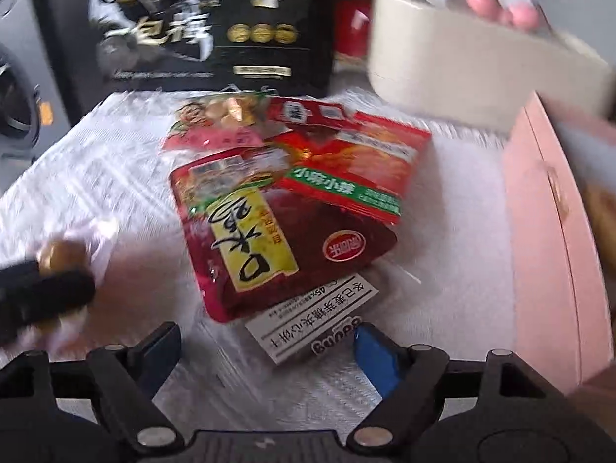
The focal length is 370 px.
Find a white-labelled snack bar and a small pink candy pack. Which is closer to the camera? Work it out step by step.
White-labelled snack bar: at (312, 321), depth ≈ 15.6 cm
Small pink candy pack: at (216, 123), depth ≈ 24.5 cm
Depths: 15.6 < 24.5
Answer: white-labelled snack bar
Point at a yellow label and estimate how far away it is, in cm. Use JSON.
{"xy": [261, 239], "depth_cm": 17.4}
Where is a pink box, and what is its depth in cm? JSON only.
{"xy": [556, 253], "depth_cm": 13.1}
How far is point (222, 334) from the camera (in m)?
0.160
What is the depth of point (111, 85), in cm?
33.0
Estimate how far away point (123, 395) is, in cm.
6.8
